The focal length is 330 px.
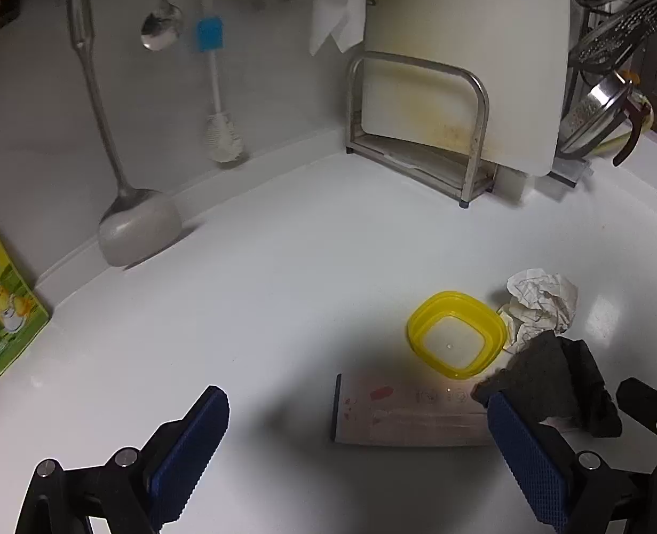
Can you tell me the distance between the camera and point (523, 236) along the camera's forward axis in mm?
339

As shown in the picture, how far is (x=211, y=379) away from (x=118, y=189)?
0.191 metres

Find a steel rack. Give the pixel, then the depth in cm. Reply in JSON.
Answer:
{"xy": [423, 118], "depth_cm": 37.1}

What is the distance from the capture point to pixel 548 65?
22.8 centimetres

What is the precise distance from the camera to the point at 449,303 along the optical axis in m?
0.258

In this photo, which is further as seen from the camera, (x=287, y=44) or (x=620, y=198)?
(x=620, y=198)

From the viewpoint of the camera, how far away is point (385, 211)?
37.7 cm

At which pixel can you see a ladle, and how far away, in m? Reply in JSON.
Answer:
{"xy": [137, 230], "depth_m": 0.286}

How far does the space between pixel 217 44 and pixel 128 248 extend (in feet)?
0.775

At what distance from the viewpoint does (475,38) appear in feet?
0.888

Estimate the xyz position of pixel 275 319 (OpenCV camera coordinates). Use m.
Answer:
(-0.045, 0.043, 0.270)

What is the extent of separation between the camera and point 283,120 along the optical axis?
41.6cm

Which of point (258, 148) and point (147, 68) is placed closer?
point (147, 68)

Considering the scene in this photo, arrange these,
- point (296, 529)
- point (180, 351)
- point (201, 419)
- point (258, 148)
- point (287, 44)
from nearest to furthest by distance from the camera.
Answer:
point (201, 419) → point (296, 529) → point (180, 351) → point (287, 44) → point (258, 148)

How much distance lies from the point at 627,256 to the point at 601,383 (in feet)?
0.957

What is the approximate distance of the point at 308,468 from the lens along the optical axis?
0.180 m

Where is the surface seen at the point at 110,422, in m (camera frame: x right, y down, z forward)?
(-0.181, 0.118, 0.199)

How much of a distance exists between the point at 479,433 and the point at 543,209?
0.345 m

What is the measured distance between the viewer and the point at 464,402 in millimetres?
203
